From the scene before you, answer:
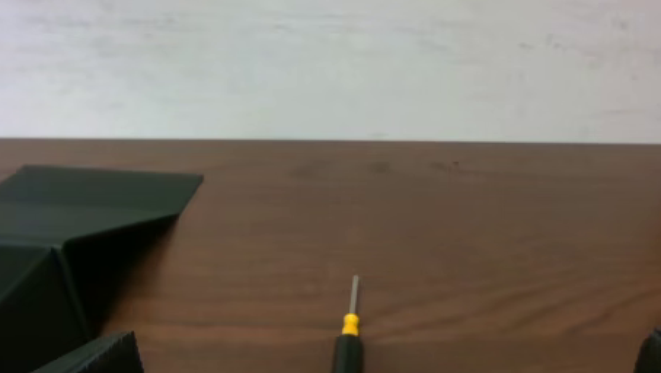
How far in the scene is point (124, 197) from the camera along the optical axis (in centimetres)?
48.3

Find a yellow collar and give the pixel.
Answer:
(351, 325)

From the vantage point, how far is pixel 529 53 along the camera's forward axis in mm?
574

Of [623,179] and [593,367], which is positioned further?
[623,179]

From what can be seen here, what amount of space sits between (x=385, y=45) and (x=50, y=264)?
42.1 cm

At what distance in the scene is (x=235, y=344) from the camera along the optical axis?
12.56 inches

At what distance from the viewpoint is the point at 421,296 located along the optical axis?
36.2 cm

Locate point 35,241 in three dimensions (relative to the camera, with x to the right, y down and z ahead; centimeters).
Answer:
(-17.3, 3.2, 28.7)

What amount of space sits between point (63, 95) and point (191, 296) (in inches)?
14.09

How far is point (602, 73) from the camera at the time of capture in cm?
58.9

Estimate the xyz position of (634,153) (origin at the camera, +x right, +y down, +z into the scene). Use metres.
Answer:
(0.411, -0.045, 0.611)

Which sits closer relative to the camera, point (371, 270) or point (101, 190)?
point (371, 270)

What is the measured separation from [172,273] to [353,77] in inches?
12.65

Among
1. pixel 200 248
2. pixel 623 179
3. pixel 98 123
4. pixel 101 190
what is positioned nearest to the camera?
pixel 200 248

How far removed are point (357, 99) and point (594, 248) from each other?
0.319 metres

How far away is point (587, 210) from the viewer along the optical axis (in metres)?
0.481

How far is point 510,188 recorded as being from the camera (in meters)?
0.520

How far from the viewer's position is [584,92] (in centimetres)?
60.0
